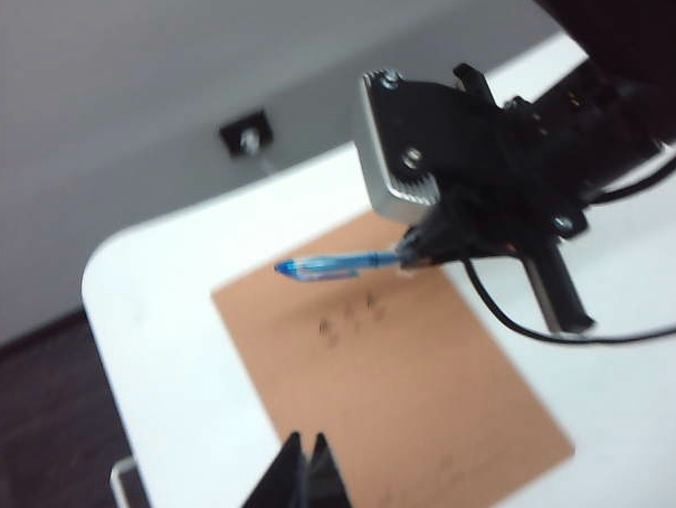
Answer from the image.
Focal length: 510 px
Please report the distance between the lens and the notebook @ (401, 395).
roughly 37.7 centimeters
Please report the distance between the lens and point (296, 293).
roughly 42.5 centimeters
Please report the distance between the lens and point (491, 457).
roughly 35.1 centimeters
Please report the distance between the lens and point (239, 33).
roughly 73.1 centimeters
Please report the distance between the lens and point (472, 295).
roughly 40.5 centimeters
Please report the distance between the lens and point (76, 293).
roughly 110.7 centimeters
